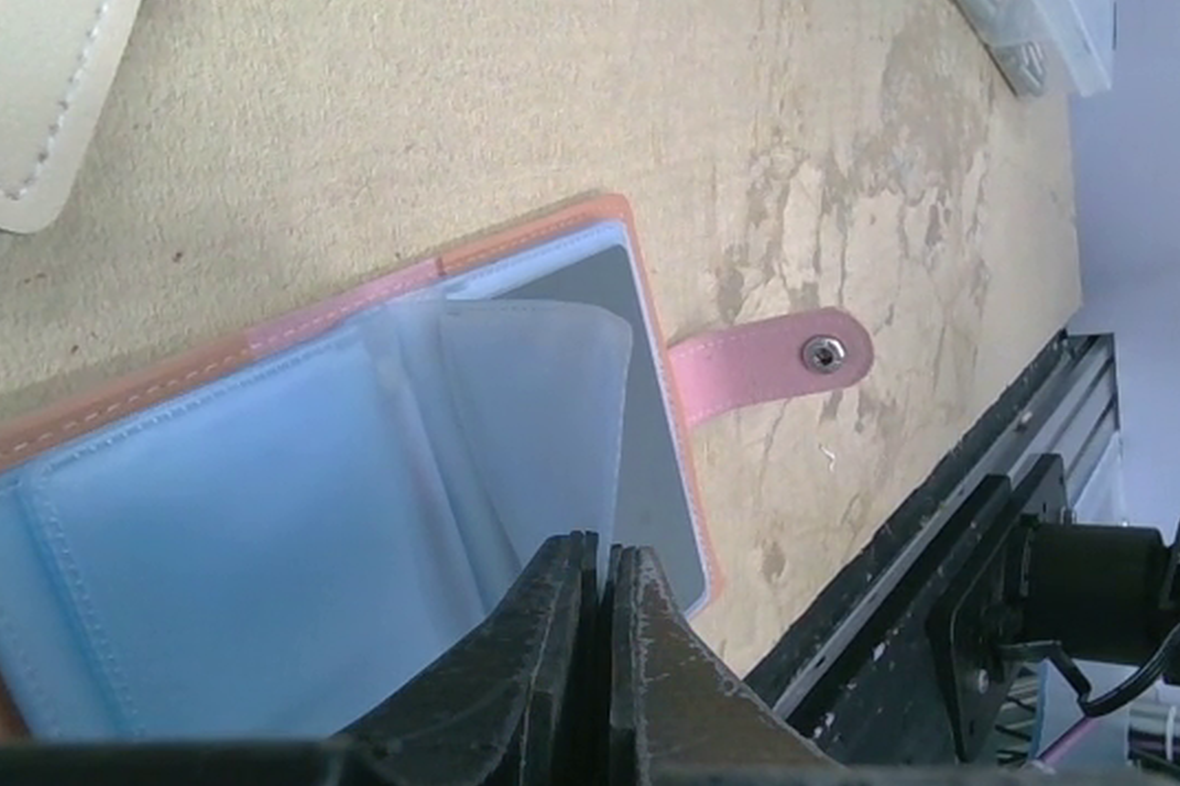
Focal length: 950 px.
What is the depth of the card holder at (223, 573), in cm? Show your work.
Real span: about 9.0 cm
Edges: (3, 674), (620, 403)
Span in the image = sqrt((620 - 3)^2 + (674 - 403)^2) = 674 px
Distance from the camera = focal length * real span / span in the image = 950 * 9.0 / 674 = 12.7 cm
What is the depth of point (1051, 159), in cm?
56.3
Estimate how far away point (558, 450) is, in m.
0.15
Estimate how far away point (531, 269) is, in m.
0.19
